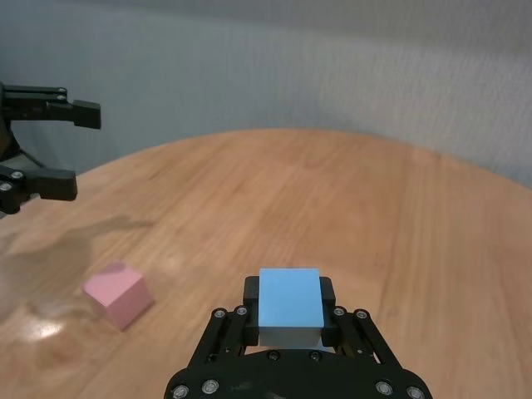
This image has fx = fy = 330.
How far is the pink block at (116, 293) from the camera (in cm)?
21.8
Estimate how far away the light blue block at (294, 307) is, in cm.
13.9
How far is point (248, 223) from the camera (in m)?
0.314
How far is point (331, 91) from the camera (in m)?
0.466
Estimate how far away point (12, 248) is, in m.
0.293
